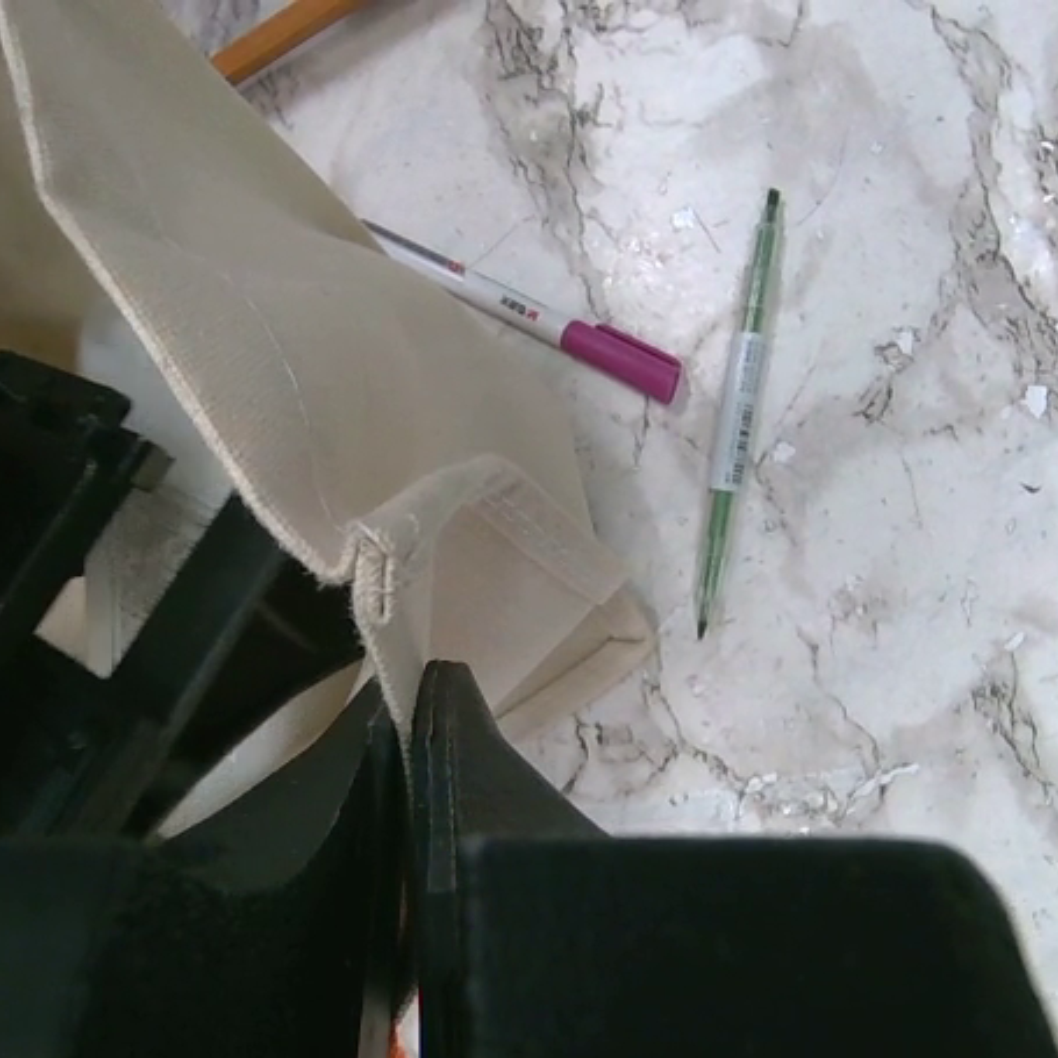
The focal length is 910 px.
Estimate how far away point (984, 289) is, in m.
0.256
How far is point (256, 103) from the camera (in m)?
0.364
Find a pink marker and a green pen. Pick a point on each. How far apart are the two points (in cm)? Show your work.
Pink marker: at (603, 347), depth ≈ 29.3 cm
Green pen: at (747, 359), depth ≈ 27.5 cm
Gap in the image plane ≈ 4.2 cm
Depth gap = 29.3 − 27.5 = 1.8 cm
Straight-line distance = √(gap in the image plane² + depth gap²) = √(4.2² + 1.8²) = 4.6 cm
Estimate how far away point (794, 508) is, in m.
0.276
